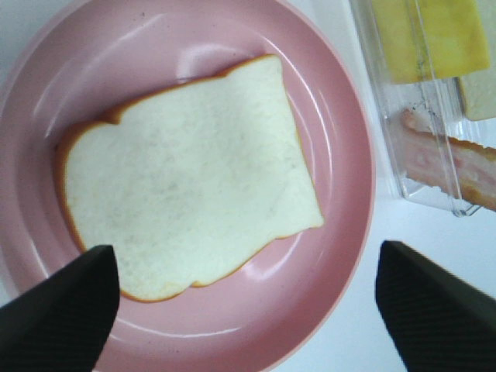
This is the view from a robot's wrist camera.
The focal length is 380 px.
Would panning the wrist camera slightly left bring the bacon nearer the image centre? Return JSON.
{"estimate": "no"}
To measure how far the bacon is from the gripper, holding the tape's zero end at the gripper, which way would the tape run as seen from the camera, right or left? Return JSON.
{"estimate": "right"}
